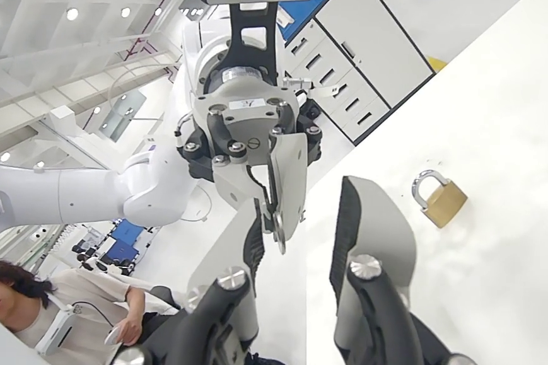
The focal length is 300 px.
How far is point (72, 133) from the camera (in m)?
4.832
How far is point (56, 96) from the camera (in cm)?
484.6
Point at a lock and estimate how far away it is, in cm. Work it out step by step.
Pixel: (439, 196)
Edge pixels: (422, 210), (451, 181)
Size in the image = sqrt((451 - 422)**2 + (210 - 181)**2) = 41 px
Actual size ~ 4.1 cm
Distance from the camera = focal length * actual size / size in the image = 300 * 4.1 / 41 = 30.0 cm
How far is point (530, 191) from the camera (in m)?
0.266
